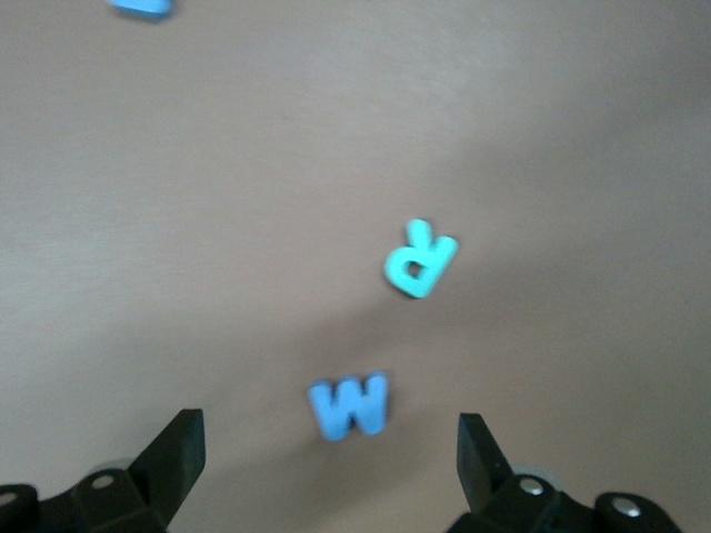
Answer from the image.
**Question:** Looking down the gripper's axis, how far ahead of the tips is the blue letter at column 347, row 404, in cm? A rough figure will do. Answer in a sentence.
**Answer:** The approach depth from the fingertips to the blue letter at column 347, row 404 is about 6 centimeters.

